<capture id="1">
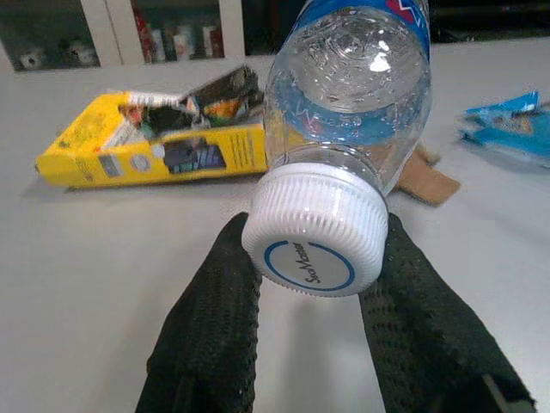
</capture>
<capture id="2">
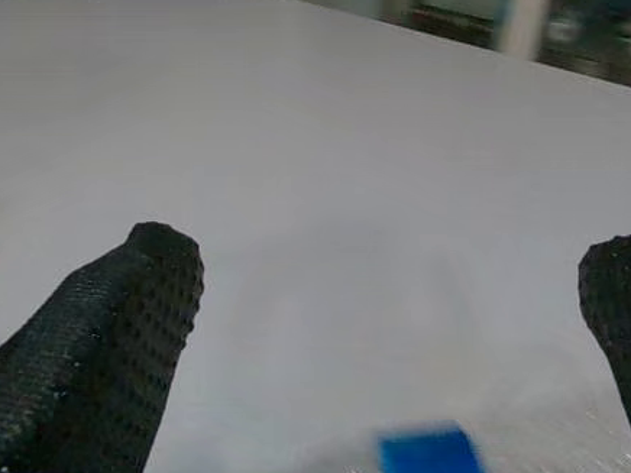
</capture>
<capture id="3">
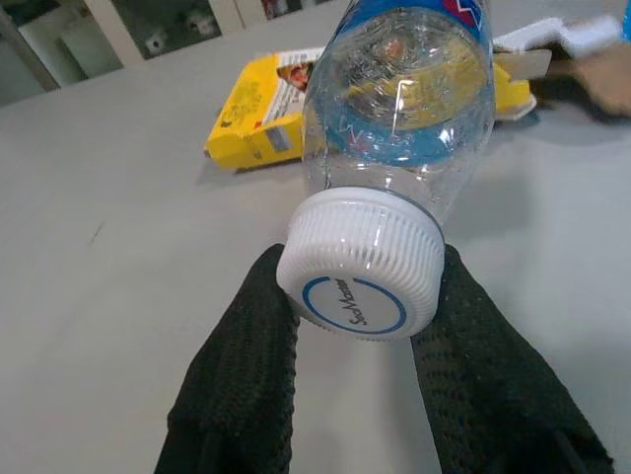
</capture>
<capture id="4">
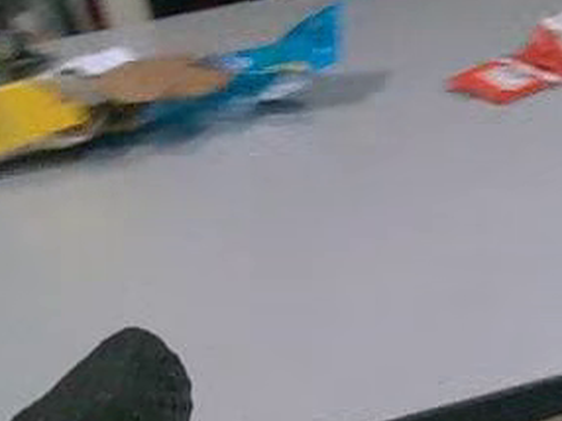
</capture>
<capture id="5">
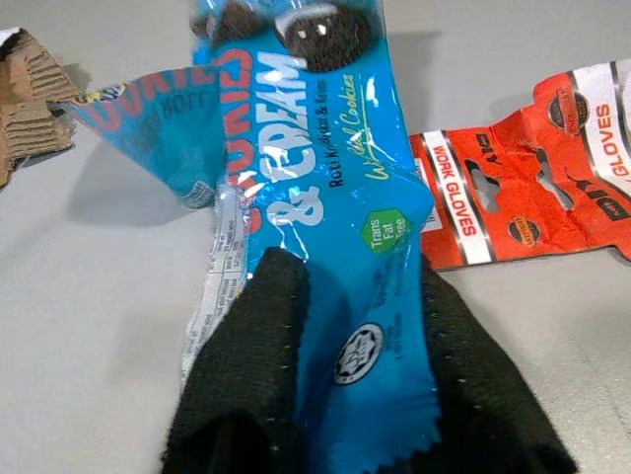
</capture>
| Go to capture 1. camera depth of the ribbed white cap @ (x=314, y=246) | 6.6 cm |
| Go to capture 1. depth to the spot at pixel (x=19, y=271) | 19.2 cm |
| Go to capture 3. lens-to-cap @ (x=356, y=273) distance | 6.6 cm |
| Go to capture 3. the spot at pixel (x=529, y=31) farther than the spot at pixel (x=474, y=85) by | 12.4 cm |
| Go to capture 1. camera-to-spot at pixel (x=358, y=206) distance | 6.6 cm |
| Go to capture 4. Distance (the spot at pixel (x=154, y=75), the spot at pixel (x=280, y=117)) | 7.5 cm |
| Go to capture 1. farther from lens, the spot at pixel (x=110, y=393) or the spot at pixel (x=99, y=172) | the spot at pixel (x=99, y=172) |
